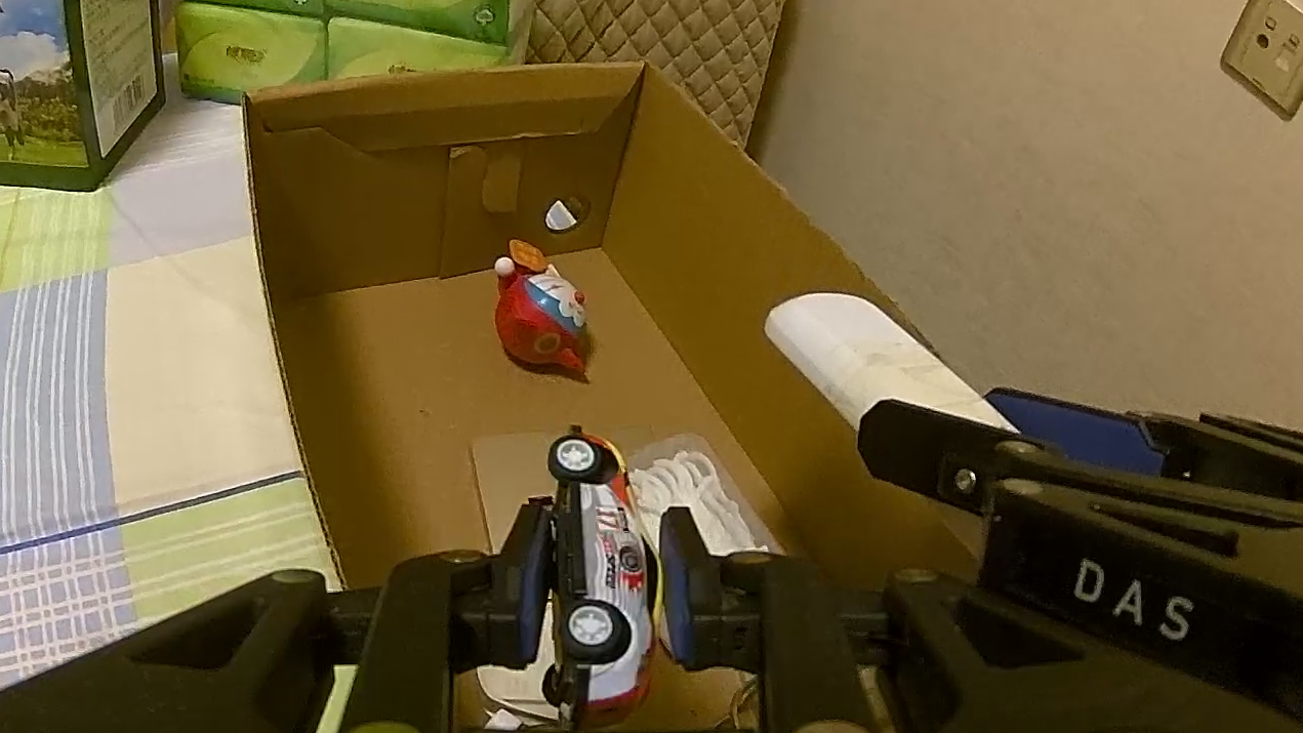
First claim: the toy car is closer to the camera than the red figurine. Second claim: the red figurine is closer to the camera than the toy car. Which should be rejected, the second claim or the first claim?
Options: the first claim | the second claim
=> the second claim
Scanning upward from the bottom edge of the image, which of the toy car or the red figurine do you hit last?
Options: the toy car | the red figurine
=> the red figurine
